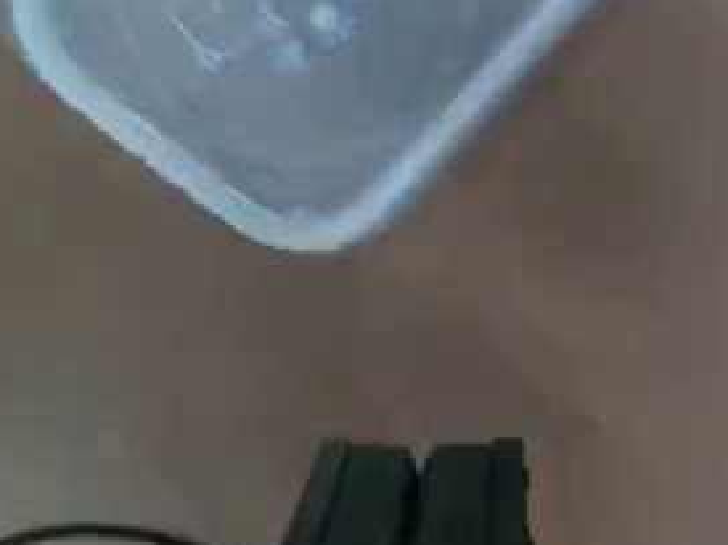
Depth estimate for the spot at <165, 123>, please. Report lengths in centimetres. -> roughly 27.3 cm
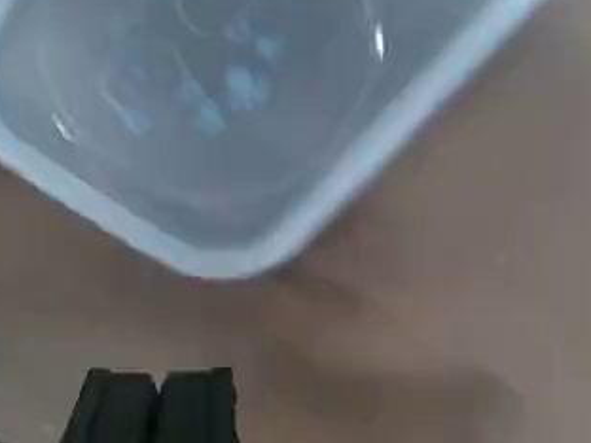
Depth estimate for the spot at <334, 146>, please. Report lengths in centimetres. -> roughly 20.9 cm
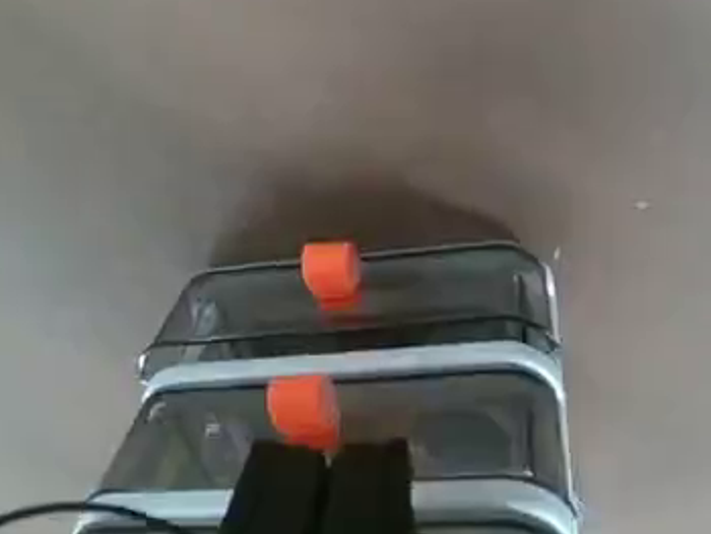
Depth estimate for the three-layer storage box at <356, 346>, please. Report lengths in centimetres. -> roughly 23.3 cm
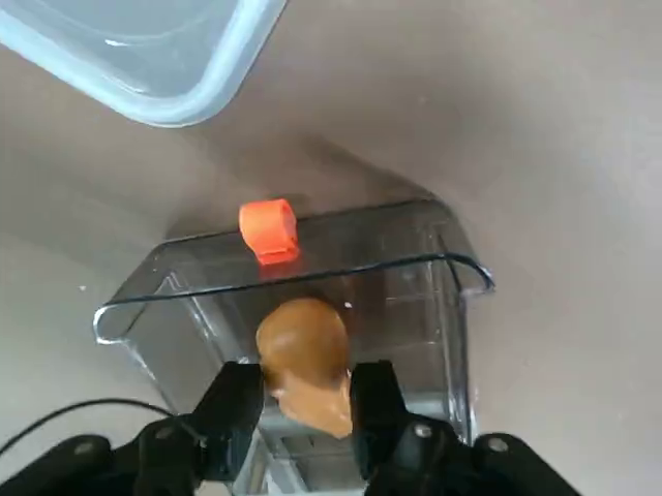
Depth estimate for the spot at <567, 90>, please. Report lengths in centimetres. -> roughly 12.6 cm
